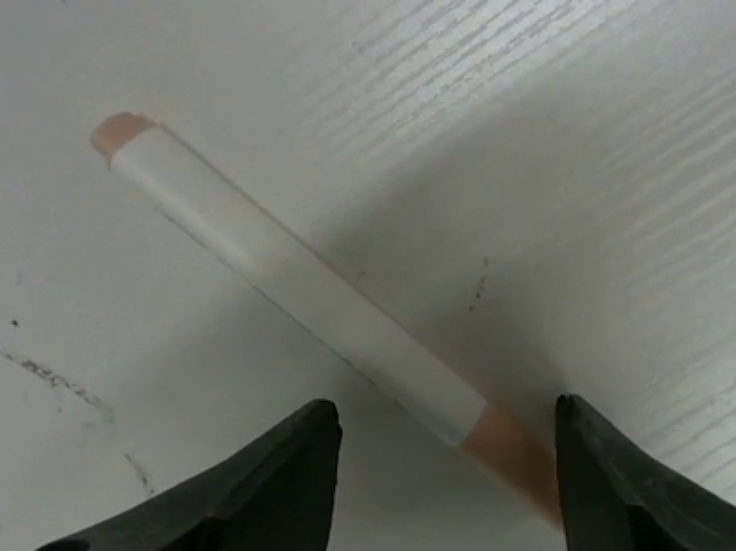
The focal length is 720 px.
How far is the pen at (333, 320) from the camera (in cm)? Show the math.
Actual size: about 1.3 cm
Endpoints: (320, 337), (358, 291)
Size in pixels = sqrt((358 - 320)^2 + (337 - 291)^2) = 60 px
Depth = focal length * actual size / size in pixels = 720 * 1.3 / 60 = 15.6 cm
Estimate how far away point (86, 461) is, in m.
0.167
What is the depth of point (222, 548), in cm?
7.9
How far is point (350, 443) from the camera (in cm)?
15.9
